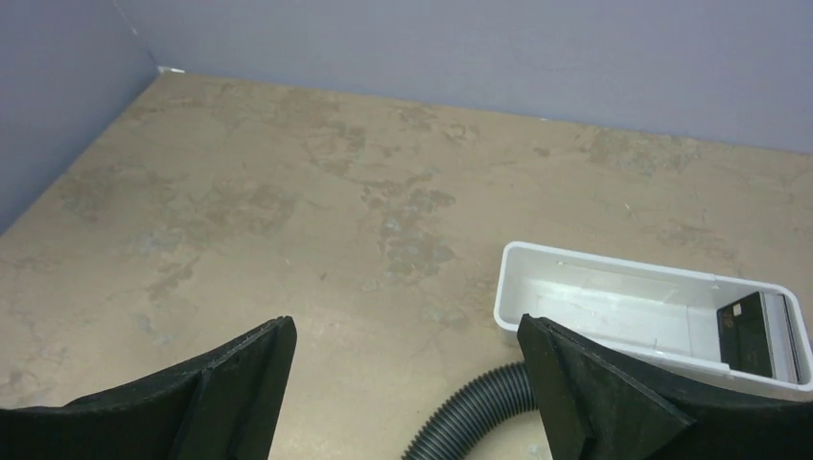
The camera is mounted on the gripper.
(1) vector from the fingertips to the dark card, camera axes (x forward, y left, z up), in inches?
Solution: (9.4, -12.6, -2.2)
